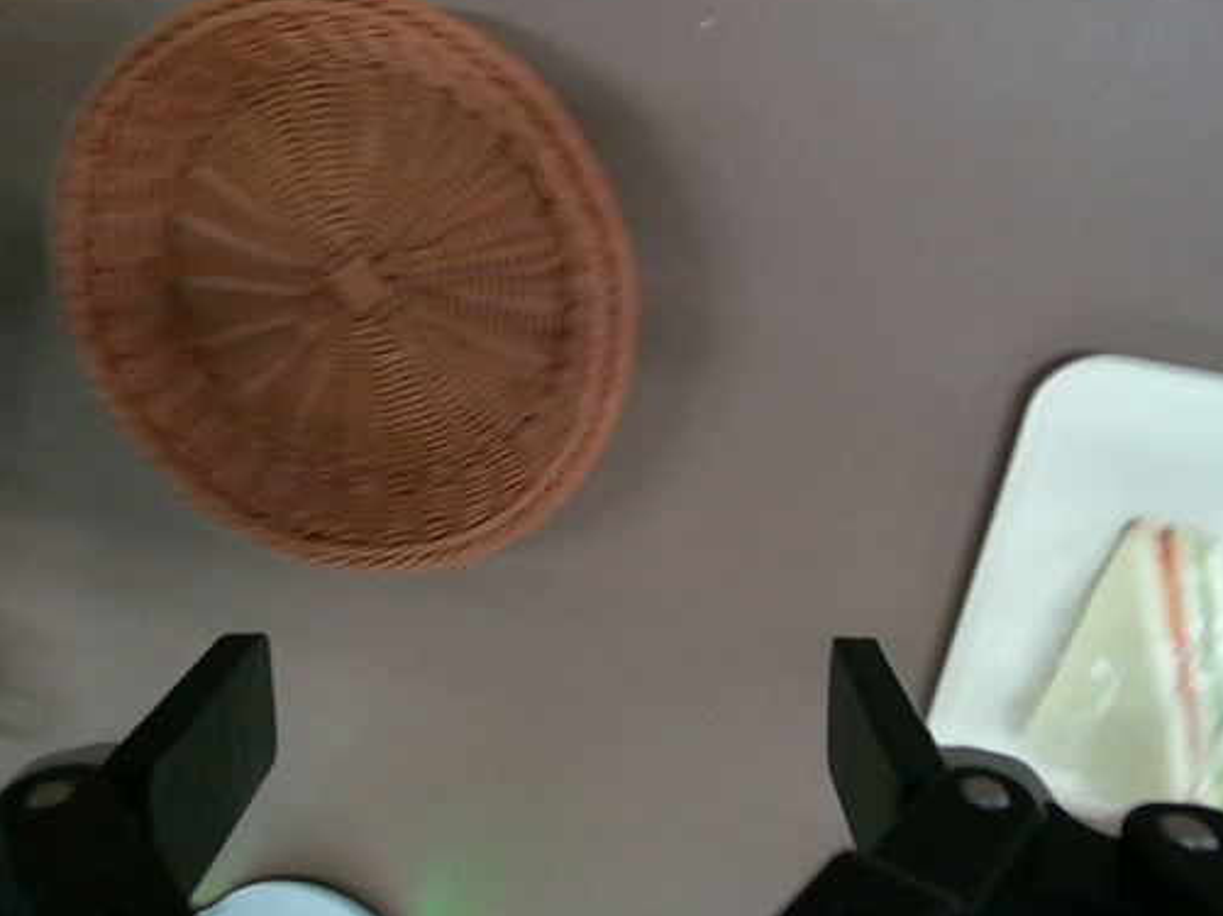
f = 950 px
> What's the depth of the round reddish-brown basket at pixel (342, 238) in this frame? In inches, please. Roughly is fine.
about 19 inches
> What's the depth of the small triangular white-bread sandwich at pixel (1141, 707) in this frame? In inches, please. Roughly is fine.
about 20 inches
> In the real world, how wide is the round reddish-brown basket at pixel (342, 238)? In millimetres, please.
about 287 millimetres
